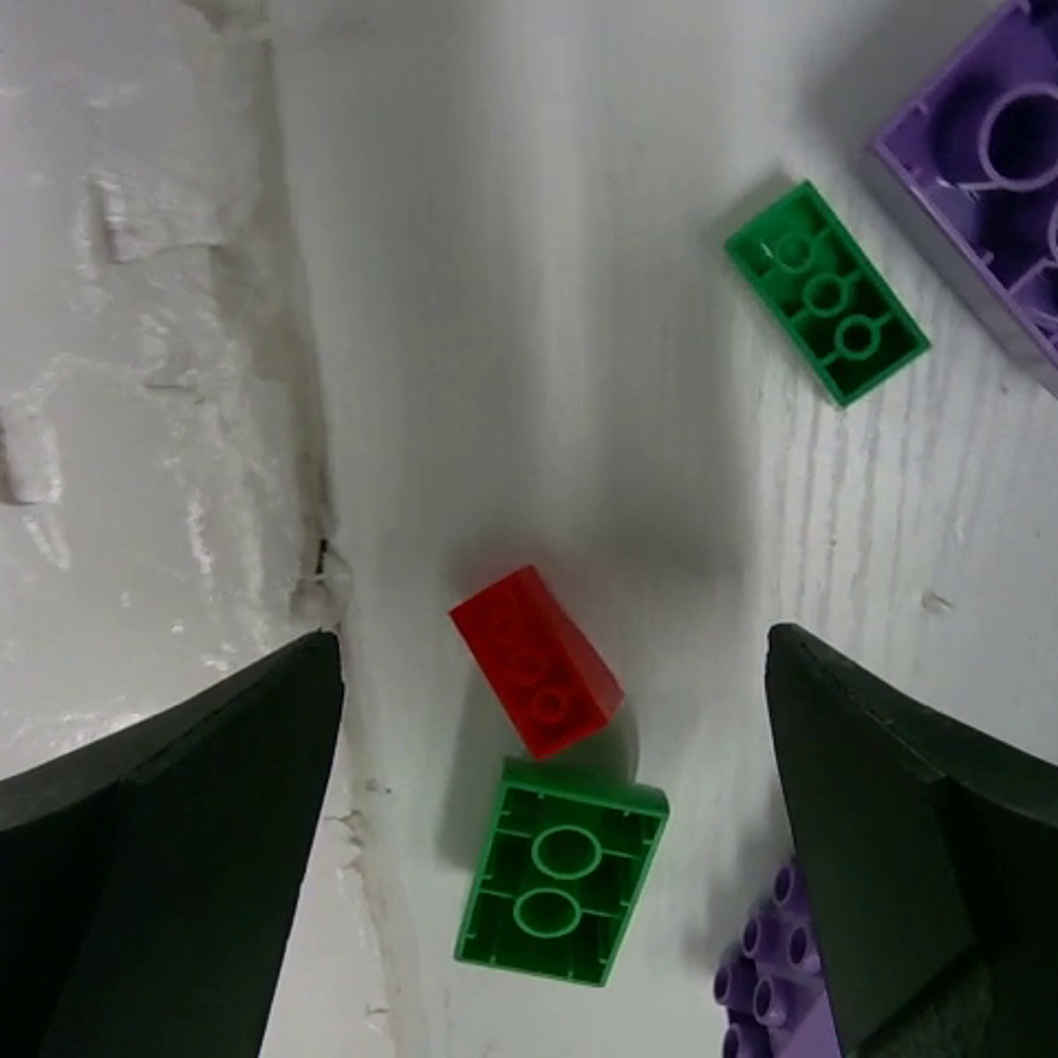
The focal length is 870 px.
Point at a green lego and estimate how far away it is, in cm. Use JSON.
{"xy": [571, 843], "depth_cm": 16.8}
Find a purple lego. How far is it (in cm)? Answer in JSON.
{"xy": [1048, 166], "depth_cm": 11.6}
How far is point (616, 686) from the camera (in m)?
0.171
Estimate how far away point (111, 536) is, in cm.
16.0
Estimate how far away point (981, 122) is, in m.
0.113
